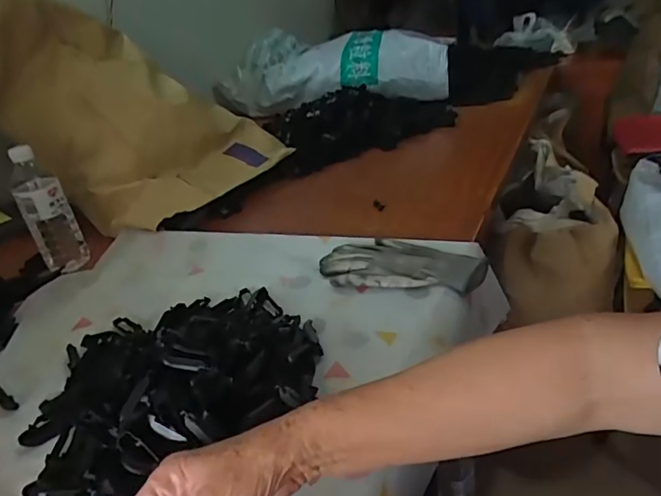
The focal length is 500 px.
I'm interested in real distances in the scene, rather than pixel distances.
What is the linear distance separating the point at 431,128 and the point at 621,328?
1003mm

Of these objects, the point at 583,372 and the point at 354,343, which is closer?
the point at 583,372

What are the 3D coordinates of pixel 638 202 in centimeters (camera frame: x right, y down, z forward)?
(63.4, -9.3, 102.8)

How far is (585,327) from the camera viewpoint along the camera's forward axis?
0.335 meters

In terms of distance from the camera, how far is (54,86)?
960 mm

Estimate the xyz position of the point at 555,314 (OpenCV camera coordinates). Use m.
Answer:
(0.456, 0.135, 1.009)

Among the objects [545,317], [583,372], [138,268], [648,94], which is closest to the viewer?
[583,372]

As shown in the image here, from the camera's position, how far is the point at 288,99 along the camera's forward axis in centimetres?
158.4

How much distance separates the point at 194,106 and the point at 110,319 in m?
0.519

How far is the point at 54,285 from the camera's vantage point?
2.562ft

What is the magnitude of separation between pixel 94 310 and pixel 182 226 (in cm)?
21.6

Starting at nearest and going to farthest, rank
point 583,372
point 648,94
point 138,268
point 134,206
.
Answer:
1. point 583,372
2. point 138,268
3. point 134,206
4. point 648,94

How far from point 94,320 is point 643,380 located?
0.646 metres

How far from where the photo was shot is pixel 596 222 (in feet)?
3.167

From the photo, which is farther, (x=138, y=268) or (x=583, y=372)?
(x=138, y=268)

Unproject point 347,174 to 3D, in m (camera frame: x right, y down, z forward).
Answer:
(0.042, -0.179, 1.205)

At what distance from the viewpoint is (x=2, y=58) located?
3.101 ft

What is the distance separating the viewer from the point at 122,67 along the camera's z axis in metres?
0.981

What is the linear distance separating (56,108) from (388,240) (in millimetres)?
693

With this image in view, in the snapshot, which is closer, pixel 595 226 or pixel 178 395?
pixel 178 395

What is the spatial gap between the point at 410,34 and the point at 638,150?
699 mm

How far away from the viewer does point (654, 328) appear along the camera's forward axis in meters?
0.320

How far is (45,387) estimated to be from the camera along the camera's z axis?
573 mm
